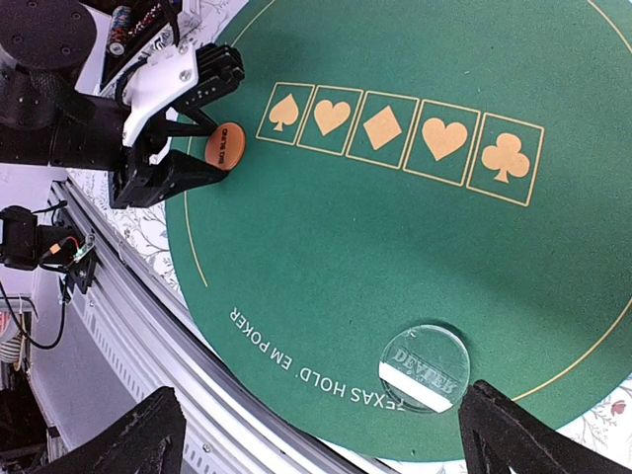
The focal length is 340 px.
the orange button located at <227, 143> lateral side ... Left
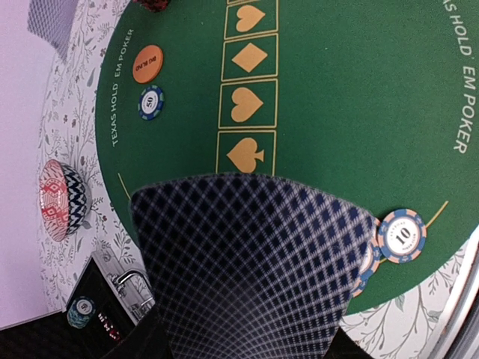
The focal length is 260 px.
the orange big blind disc located at <148, 61> lateral side ... Left
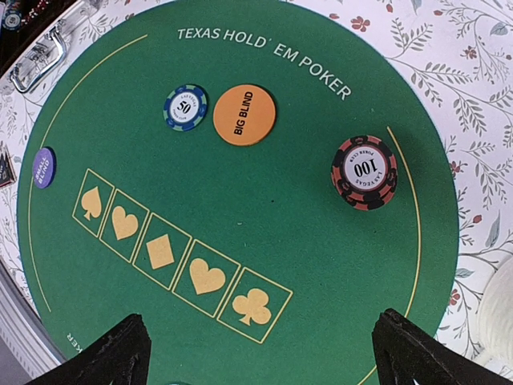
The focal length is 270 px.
the blue chip located at <186, 106> lateral side ... Left
